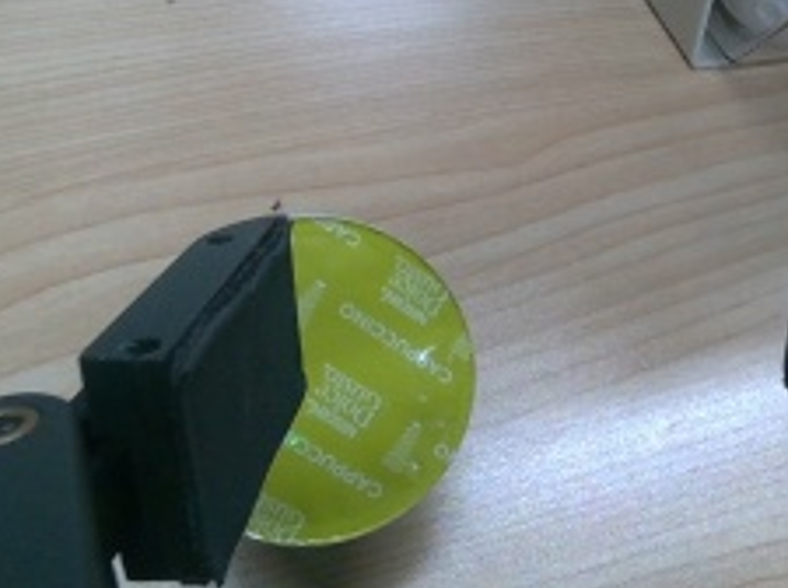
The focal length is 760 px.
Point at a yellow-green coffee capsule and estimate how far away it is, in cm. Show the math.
Location: (379, 386)
Edge pixels: (348, 542), (393, 240)
Span in pixels = sqrt((393 - 348)^2 + (542 - 240)^2) = 305 px
Physical span: about 5.0 cm
Depth = focal length * physical span / span in pixels = 760 * 5.0 / 305 = 12.5 cm
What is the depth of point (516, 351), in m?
0.17
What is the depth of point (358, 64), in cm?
21.7
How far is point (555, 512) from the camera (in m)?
0.15
